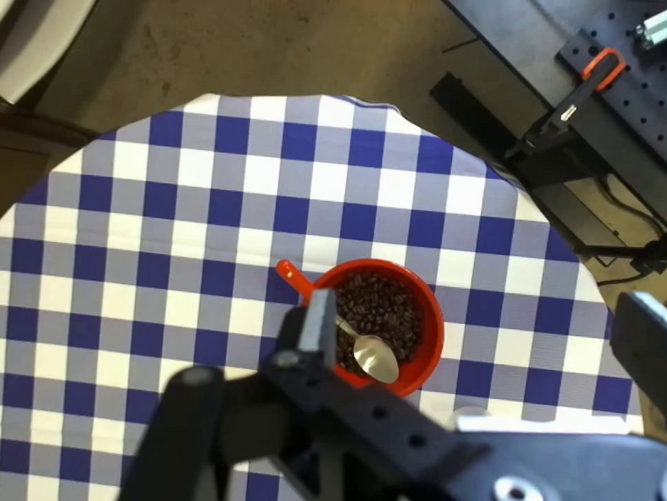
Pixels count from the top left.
The range from the camera to pixel x=278, y=169 is 62 cm.
The distance between the lens and pixel x=365, y=406 is 9 cm.
From the viewpoint of this photo, pixel x=440, y=446 is 8 cm away.
Of pixel x=402, y=480 and pixel x=292, y=290, the one in front from the camera's view is pixel x=402, y=480.
